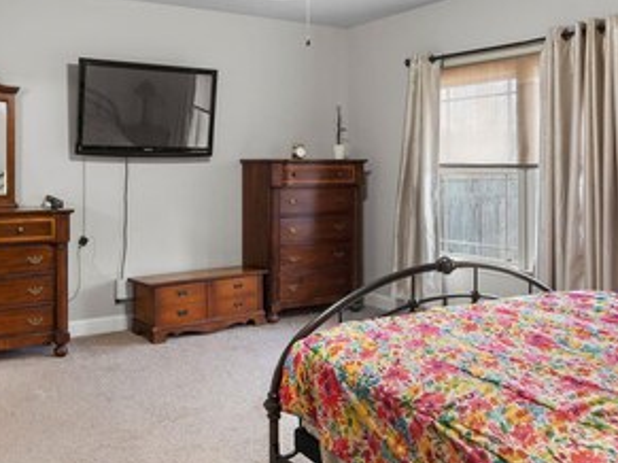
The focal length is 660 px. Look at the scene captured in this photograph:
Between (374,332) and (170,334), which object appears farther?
(170,334)

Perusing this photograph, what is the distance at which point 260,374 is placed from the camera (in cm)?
409

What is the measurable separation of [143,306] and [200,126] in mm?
1478

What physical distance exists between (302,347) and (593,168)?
8.20 ft

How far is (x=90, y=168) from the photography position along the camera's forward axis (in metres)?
4.72

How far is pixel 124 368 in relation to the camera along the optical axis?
13.4ft

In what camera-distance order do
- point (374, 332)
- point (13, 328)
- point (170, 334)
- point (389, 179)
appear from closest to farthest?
point (374, 332)
point (13, 328)
point (170, 334)
point (389, 179)

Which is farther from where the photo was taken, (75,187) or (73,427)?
(75,187)

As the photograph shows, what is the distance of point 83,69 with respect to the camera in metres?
4.48

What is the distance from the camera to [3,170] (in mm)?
4289

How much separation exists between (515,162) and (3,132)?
358cm

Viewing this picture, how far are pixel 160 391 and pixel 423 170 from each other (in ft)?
8.75

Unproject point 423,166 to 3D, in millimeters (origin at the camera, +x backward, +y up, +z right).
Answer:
(-5254, 517, 854)

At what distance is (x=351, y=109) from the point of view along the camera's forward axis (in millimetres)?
6077

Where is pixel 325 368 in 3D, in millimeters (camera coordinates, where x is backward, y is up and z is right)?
(-2283, -446, 42)

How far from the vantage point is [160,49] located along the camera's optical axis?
4.98 m

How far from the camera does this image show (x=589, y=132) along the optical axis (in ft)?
13.6

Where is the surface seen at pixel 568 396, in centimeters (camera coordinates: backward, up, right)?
(-189, -42, 65)

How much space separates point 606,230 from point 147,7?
11.4 ft

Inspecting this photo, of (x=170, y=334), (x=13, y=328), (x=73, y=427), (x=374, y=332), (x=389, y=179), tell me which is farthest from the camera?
(x=389, y=179)

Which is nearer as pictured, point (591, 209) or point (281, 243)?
point (591, 209)

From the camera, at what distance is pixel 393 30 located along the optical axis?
561 cm

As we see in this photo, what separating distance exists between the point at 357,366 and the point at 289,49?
411cm
